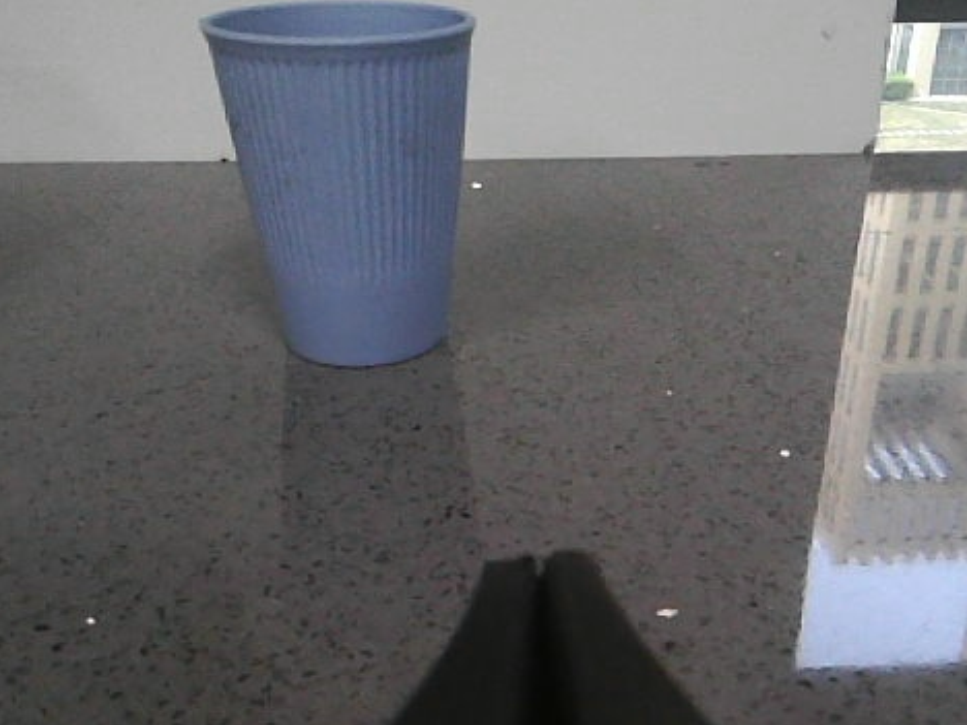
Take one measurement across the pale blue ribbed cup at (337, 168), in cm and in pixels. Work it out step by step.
Actual span ≈ 12.5 cm
Opposite edges: (337, 1), (337, 364)
Span in pixels = 364 − 1 = 363 px
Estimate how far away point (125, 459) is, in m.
0.284
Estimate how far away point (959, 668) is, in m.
0.215
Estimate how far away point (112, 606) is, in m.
0.230
